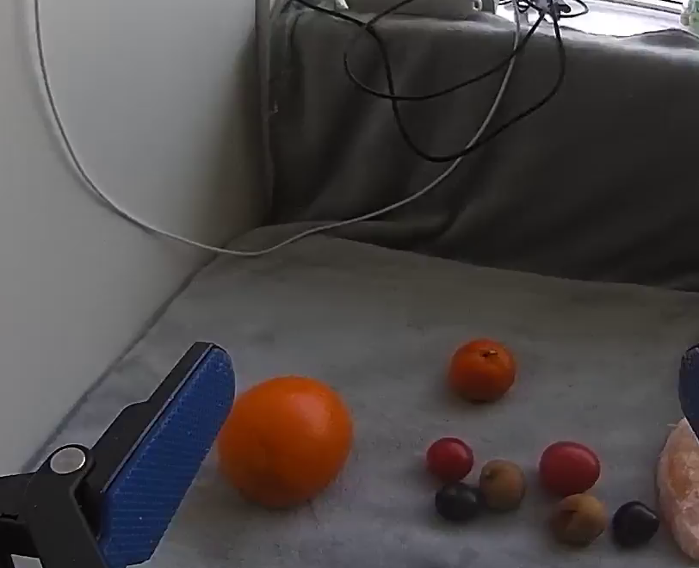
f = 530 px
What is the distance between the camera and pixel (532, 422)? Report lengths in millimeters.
306 millimeters
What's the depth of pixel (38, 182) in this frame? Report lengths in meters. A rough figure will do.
0.27 meters
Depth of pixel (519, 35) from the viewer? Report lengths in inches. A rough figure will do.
15 inches
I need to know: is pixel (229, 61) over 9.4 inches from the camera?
Yes
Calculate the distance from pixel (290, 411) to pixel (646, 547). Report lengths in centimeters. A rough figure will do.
20 centimeters
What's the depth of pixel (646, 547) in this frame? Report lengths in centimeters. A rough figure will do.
22 centimeters
